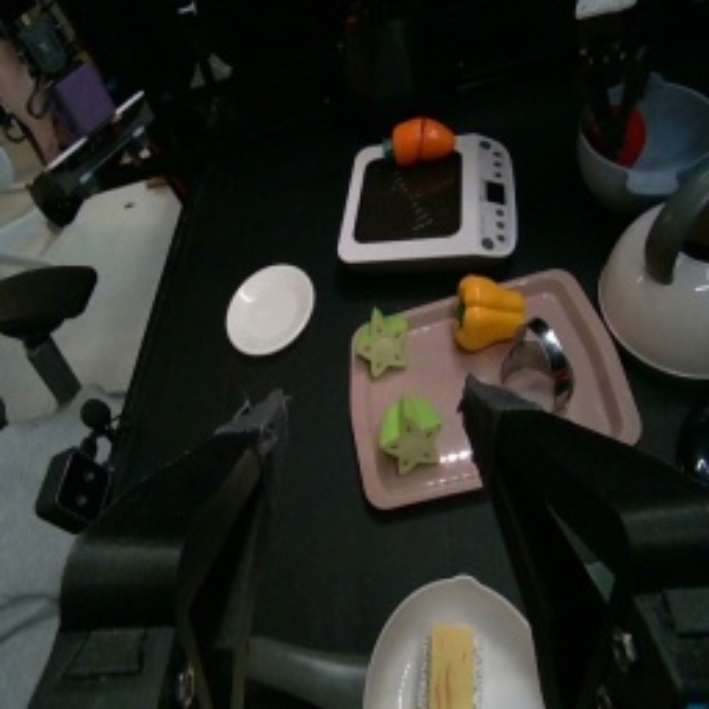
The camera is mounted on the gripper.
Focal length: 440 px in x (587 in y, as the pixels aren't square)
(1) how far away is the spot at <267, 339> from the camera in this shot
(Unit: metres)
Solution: Maybe 0.491 m.
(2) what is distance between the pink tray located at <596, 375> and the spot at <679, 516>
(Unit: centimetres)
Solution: It's about 34.5 cm.
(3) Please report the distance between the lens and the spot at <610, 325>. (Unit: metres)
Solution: The spot at <610, 325> sits about 0.394 m away.
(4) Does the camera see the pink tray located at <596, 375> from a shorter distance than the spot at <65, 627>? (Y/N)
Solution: N
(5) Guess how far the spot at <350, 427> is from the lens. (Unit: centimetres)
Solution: 41.6 cm or so.
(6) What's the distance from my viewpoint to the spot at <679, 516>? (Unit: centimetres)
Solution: 7.3 cm, roughly.
